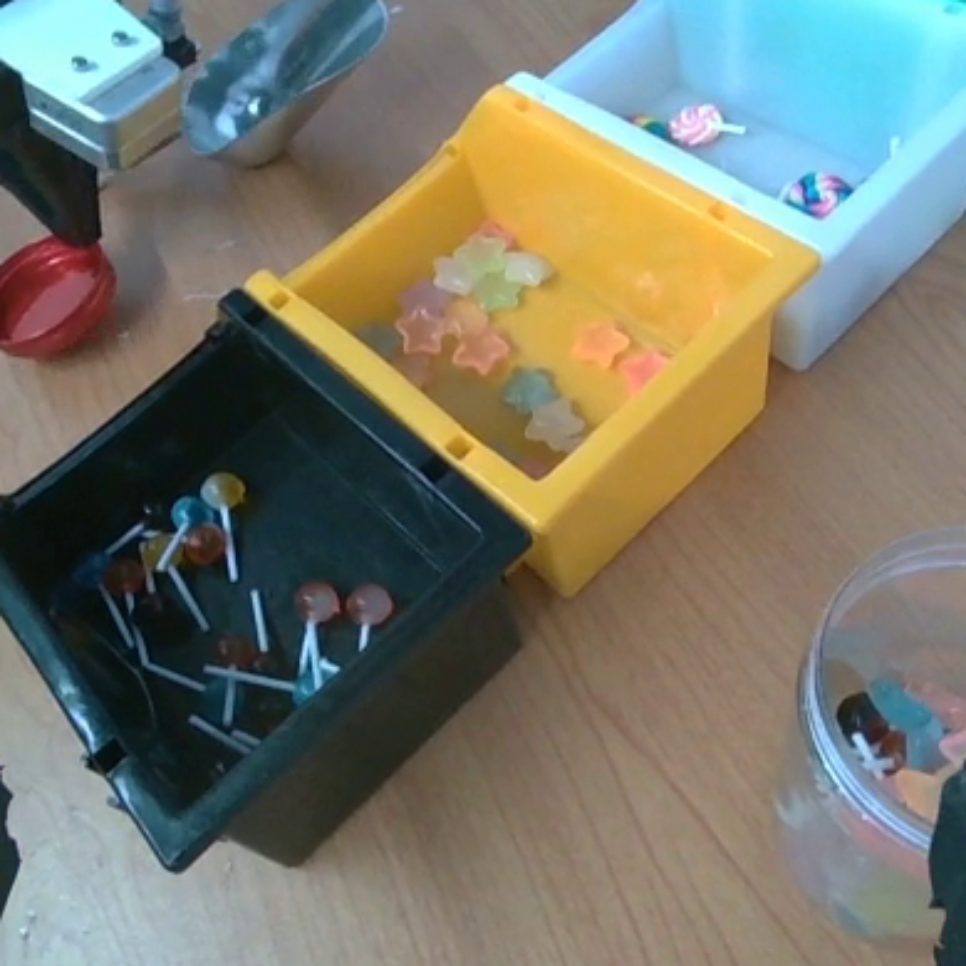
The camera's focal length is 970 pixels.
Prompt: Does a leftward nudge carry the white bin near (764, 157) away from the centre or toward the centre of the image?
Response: toward the centre

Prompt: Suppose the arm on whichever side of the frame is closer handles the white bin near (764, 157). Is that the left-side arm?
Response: no

